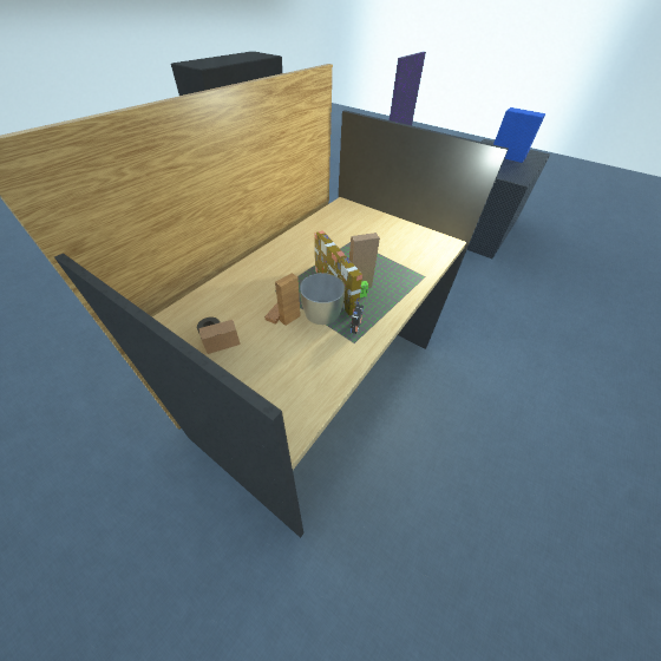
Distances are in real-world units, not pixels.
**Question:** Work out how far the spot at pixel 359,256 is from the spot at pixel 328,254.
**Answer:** 96 millimeters

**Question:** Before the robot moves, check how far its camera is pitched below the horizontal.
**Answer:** 48°

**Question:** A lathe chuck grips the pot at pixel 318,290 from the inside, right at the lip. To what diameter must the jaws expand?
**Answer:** 128 millimeters

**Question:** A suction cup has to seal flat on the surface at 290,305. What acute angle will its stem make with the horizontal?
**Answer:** 0°

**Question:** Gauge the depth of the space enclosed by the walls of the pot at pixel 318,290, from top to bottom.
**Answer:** 100 millimeters

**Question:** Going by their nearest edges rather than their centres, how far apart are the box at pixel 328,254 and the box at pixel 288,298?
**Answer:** 140 millimeters

